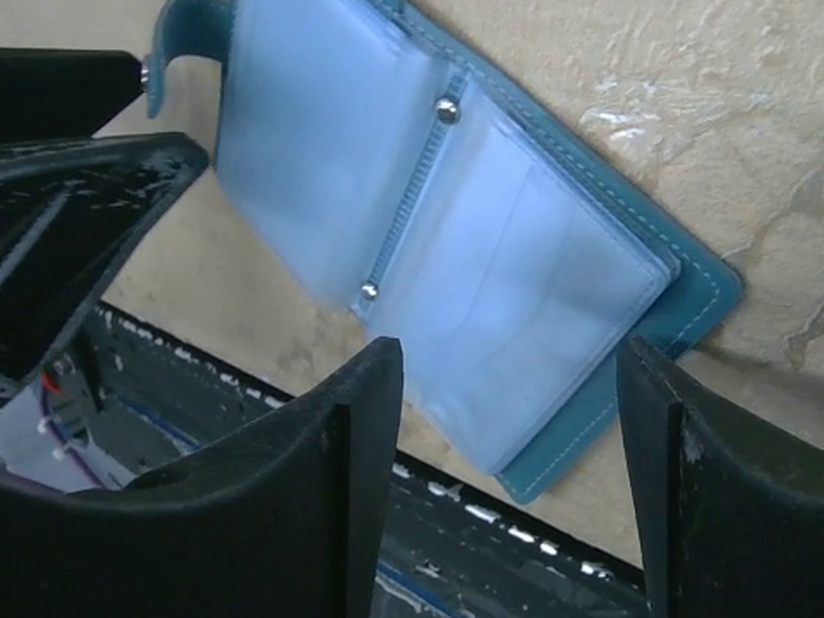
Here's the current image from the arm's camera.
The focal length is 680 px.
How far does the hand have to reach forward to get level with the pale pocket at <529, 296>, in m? 0.019 meters
